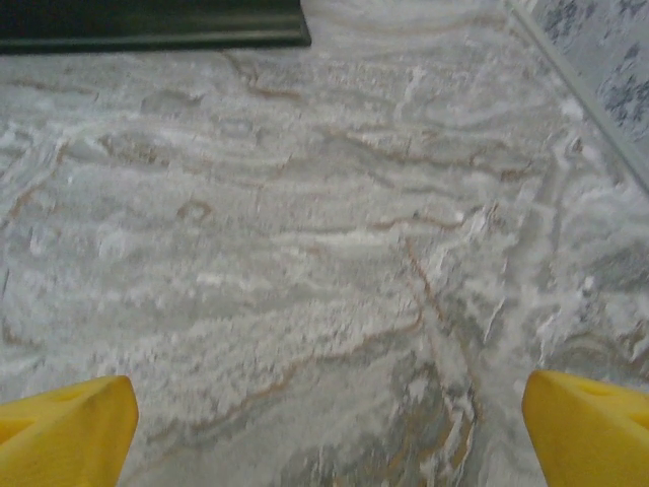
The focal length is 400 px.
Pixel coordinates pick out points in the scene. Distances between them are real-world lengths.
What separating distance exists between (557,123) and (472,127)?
56mm

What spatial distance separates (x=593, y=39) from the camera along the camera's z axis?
334 millimetres

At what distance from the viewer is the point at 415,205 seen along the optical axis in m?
0.192

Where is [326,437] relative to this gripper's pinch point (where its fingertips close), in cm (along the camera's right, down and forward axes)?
(-0.1, 3.0, 4.0)

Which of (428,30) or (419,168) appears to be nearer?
(419,168)

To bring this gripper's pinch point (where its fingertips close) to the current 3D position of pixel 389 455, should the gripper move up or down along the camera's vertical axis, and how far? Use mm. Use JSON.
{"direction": "down", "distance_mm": 36}

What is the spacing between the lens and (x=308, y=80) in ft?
0.777

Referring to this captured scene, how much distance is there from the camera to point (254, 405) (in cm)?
13.7

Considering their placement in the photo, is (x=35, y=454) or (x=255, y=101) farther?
(x=255, y=101)

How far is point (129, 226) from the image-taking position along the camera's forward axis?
0.172 metres

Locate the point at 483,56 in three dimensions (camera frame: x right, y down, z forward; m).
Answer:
(0.107, -0.128, 0.268)

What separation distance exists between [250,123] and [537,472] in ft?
0.650

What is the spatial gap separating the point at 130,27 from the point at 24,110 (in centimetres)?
7.3

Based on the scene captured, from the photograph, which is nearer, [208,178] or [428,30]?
[208,178]

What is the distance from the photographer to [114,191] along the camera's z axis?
18.1cm

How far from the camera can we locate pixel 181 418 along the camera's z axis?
0.436 ft

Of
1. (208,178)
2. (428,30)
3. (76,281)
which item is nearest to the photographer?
(76,281)

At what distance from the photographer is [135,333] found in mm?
147

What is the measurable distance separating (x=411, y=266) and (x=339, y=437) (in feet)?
0.249

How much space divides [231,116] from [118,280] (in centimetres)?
10.6

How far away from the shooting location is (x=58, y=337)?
0.472 feet

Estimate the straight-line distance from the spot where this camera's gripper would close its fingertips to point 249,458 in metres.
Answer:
0.056

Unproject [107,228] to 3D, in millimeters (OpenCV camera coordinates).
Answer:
(-94, -7, 170)

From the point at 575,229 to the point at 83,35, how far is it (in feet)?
0.934

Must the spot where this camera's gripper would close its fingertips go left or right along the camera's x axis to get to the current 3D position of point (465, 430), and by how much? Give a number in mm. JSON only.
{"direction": "right", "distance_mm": 48}

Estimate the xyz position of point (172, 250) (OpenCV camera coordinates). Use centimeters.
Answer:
(-6.5, 0.3, 16.7)

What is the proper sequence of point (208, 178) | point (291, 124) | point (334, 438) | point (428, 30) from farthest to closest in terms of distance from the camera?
point (428, 30) > point (291, 124) > point (208, 178) > point (334, 438)
